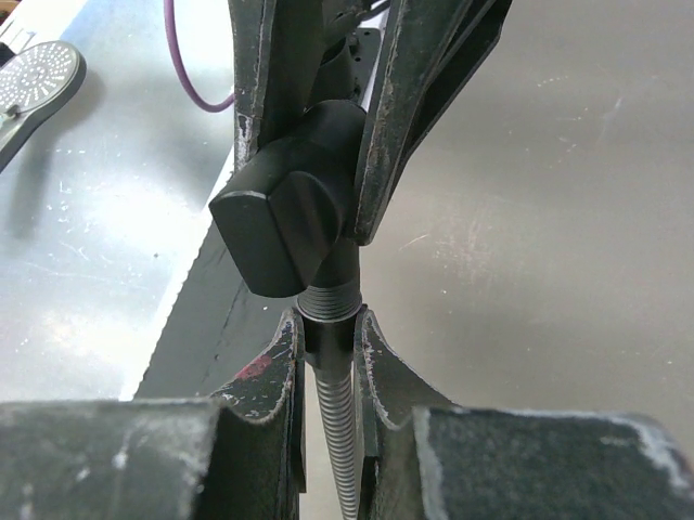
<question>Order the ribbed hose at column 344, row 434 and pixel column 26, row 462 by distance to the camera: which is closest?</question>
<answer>pixel column 26, row 462</answer>
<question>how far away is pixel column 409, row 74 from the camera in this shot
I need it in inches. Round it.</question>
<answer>3</answer>
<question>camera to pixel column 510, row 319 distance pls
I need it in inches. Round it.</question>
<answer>12</answer>
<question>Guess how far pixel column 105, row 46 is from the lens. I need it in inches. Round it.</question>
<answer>22</answer>
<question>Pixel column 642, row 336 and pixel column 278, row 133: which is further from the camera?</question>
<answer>pixel column 642, row 336</answer>
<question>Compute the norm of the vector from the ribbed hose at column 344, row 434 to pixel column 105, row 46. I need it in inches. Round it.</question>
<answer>24</answer>
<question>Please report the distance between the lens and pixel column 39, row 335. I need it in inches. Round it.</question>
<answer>15</answer>
